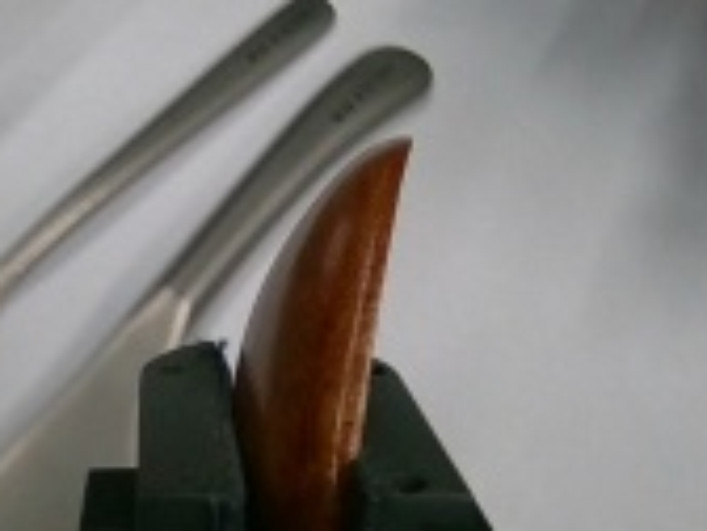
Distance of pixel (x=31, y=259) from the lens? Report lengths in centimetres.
17.3cm.

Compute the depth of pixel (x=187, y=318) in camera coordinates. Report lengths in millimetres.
176mm.

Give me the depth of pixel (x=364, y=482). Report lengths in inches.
2.9in.

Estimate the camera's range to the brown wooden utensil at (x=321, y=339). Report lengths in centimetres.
8.0cm.

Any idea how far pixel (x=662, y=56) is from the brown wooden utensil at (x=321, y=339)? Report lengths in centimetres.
23.1cm.

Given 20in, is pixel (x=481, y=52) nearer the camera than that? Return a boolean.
True

